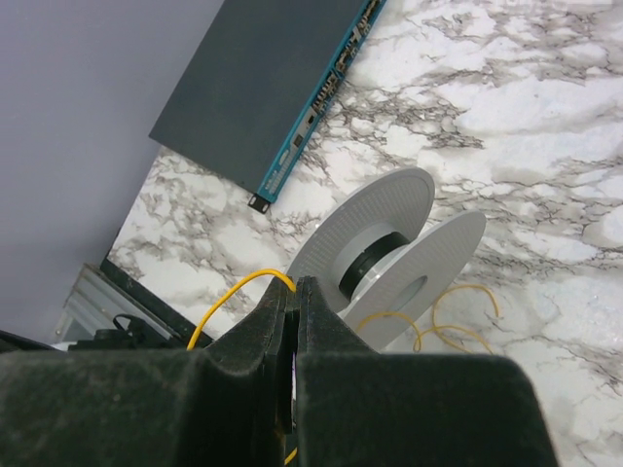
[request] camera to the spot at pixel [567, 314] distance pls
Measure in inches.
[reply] 14.7 in.
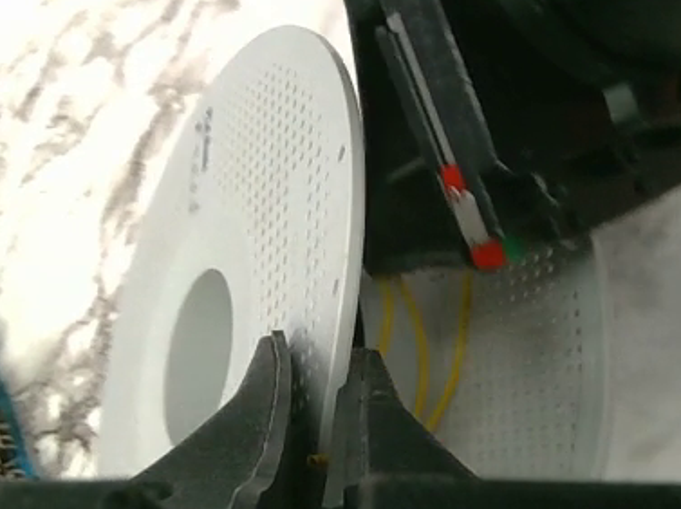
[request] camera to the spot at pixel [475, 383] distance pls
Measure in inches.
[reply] 7.2 in.
